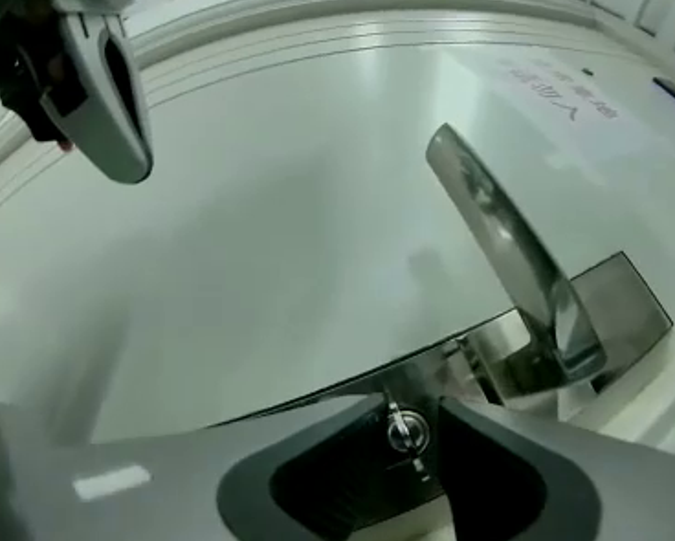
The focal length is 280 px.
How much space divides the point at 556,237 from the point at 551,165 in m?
0.088

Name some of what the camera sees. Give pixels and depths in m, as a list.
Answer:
- door handle (509, 255): 0.093 m

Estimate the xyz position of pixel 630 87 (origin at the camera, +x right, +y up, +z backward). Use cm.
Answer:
(51.3, 35.6, -26.3)

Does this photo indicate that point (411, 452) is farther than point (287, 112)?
No

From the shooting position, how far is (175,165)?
0.271 m

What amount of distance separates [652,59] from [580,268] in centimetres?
101.0

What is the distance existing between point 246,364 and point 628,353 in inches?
8.97

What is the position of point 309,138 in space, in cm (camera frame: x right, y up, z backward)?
(-3.1, 12.3, -25.3)

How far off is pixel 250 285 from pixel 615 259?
258 millimetres

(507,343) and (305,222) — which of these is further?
(305,222)

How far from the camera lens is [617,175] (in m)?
0.172

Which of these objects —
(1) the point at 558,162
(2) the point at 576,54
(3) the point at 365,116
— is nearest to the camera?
(1) the point at 558,162

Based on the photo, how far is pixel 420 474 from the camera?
115mm

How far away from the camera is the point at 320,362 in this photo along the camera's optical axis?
5.89 inches

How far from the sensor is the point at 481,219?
105 mm

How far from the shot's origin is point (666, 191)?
0.150 meters

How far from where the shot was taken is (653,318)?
106mm

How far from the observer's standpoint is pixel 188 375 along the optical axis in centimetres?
16.0
